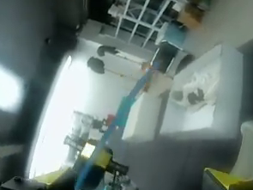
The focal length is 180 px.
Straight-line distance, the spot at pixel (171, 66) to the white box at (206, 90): 1.2m.
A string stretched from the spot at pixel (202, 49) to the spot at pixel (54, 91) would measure 3.6m.
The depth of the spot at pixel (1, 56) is 2.7m.
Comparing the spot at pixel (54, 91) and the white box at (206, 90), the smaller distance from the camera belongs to the white box at (206, 90).
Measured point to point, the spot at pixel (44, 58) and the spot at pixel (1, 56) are 1.9m apart.
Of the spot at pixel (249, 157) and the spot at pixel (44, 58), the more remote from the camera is the spot at pixel (44, 58).
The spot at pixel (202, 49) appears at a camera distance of 2.5m.
